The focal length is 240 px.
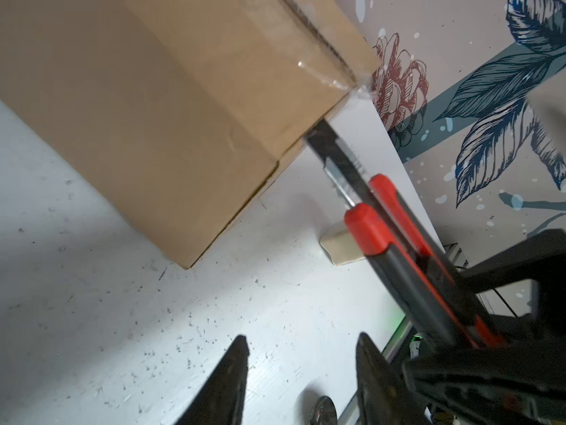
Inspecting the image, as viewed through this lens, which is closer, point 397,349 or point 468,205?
point 397,349

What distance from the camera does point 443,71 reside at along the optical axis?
465 millimetres

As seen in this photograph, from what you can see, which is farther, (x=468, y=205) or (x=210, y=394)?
(x=468, y=205)

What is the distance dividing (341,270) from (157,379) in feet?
0.73

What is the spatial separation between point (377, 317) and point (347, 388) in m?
0.10

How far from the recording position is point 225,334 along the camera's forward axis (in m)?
0.22

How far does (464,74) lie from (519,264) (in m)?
0.51

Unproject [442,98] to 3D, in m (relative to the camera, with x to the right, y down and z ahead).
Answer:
(0.340, -0.228, 0.480)

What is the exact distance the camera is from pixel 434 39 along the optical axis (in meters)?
0.46

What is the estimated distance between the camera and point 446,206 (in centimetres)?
53.7

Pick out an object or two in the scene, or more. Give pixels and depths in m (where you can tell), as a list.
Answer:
- knife (385,236): 0.086 m
- box (138,110)

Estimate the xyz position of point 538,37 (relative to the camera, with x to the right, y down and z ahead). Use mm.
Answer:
(420, -268, 353)

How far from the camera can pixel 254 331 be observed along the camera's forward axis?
23.6cm

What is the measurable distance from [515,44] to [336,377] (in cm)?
56.9

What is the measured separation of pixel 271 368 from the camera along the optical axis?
234mm

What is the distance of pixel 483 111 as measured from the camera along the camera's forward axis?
0.43 metres

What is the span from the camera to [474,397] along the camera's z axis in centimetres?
9.9

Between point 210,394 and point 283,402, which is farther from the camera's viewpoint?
point 283,402
